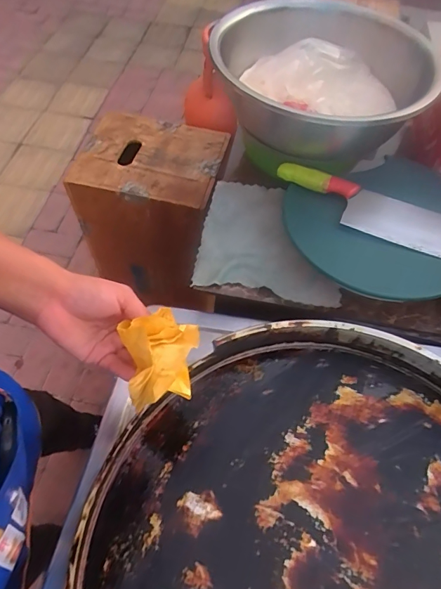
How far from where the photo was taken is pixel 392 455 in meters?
0.510

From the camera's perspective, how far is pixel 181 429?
53.5 centimetres

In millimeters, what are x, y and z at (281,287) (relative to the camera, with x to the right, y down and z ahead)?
(96, -12, 641)

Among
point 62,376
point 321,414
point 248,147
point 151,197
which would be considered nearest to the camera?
point 321,414

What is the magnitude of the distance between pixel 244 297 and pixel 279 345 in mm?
99

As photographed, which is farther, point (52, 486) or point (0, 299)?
point (52, 486)

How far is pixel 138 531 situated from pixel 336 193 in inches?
20.73

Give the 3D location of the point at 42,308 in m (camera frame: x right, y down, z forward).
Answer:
(-0.160, 0.013, 0.381)

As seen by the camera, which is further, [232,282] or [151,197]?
[151,197]

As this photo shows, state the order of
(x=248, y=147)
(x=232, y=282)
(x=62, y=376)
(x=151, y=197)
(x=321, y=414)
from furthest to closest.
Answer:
(x=62, y=376)
(x=151, y=197)
(x=248, y=147)
(x=232, y=282)
(x=321, y=414)

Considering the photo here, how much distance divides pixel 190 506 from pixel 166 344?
0.227 m

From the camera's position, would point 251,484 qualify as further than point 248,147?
No

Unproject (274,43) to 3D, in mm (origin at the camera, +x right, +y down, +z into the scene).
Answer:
(113, -520, 838)

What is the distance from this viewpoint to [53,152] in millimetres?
1830

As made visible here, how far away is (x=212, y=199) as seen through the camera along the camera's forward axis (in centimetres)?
73.4

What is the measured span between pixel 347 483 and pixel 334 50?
2.224 ft

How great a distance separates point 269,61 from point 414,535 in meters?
0.688

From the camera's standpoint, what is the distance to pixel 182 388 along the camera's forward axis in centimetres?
35.8

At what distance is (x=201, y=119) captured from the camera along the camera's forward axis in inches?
51.29

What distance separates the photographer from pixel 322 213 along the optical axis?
639mm

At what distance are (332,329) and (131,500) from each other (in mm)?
325

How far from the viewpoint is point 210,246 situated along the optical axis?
67.7 cm

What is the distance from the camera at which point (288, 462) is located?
51.1 cm
